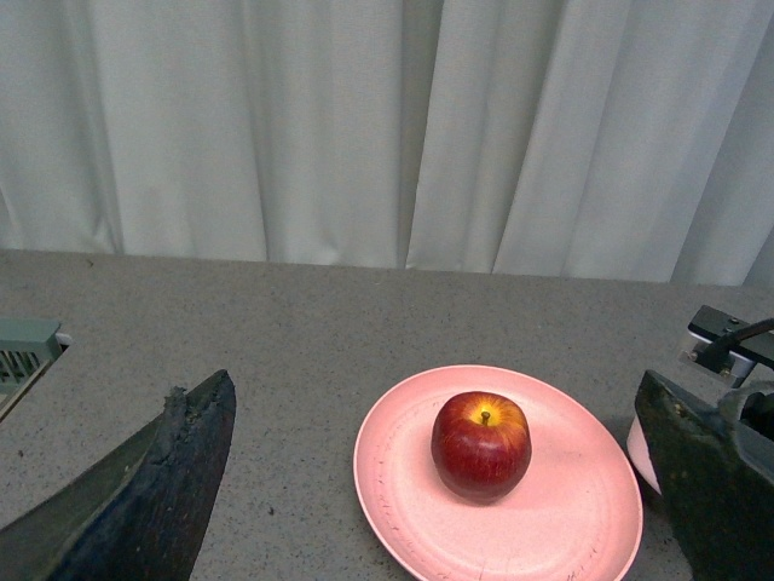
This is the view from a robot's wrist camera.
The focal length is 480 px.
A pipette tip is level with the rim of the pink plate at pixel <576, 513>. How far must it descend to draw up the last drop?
2.4 cm.
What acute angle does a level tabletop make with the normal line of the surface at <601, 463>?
48°.
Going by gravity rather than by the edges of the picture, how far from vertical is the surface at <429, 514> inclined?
88°.
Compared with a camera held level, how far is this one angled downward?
33°.
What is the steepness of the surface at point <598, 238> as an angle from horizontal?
89°.
